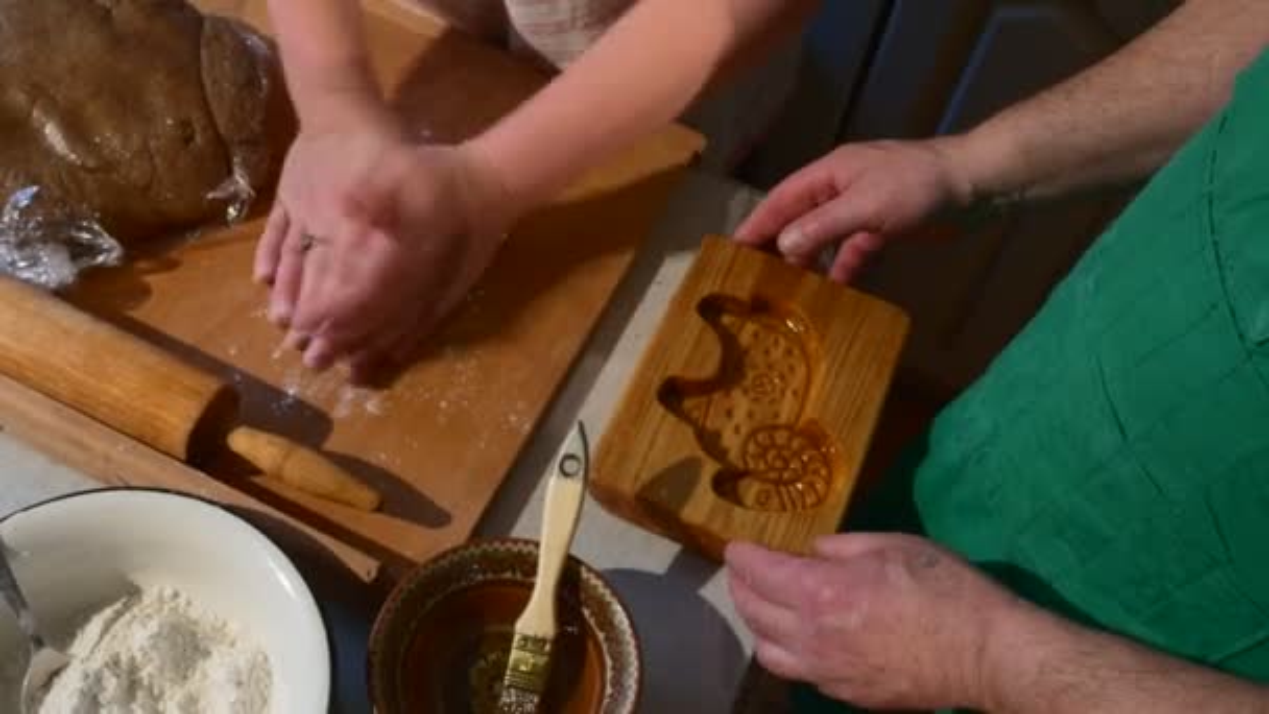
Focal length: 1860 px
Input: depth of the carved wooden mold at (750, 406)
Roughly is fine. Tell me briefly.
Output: Approximately 117 cm.
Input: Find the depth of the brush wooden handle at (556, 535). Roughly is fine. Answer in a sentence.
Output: It's about 105 cm away.
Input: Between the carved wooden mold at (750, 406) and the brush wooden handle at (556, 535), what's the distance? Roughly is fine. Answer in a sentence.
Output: I get 18 cm.
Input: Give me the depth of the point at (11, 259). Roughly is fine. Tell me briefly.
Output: Somewhere near 119 cm.
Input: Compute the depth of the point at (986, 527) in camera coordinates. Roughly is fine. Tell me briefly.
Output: Close to 119 cm.
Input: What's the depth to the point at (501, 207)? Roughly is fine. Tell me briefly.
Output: 124 cm or so.
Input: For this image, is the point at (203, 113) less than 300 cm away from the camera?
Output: Yes.
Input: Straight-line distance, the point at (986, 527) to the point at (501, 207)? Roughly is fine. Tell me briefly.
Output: Roughly 38 cm.
